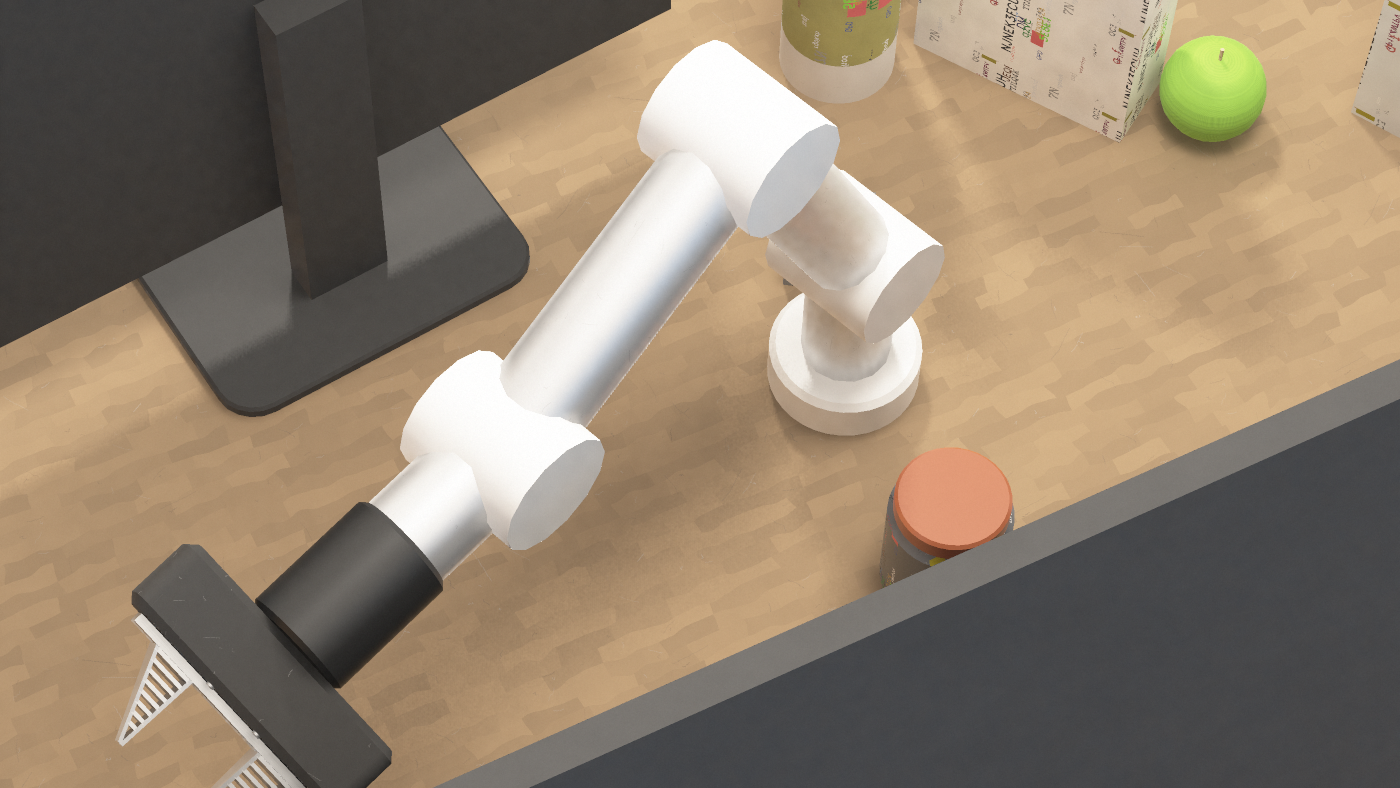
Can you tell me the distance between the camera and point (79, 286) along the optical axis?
208.2cm

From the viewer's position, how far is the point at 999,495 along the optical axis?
202.6cm

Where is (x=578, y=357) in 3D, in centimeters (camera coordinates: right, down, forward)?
(-6.2, -1.9, 179.3)

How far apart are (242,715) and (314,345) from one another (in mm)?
452

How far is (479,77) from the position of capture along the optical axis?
215.9 cm

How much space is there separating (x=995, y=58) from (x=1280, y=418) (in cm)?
57.6

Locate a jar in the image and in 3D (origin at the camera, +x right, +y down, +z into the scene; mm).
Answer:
(943, 511), at (140, 68, 2019)

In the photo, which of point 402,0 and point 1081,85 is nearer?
point 402,0

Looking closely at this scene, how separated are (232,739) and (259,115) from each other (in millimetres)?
365

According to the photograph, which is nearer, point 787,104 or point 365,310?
point 787,104

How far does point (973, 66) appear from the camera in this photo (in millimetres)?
2299

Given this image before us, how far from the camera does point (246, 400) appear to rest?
84.63 inches

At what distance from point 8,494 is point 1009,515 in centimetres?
60.5

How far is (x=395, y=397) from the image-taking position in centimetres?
216.5

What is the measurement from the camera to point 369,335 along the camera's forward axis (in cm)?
217.6

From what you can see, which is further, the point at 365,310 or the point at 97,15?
the point at 365,310

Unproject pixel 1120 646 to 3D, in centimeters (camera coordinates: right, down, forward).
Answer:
(22.3, 13.4, 185.9)

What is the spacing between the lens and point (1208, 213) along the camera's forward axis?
2.25 meters
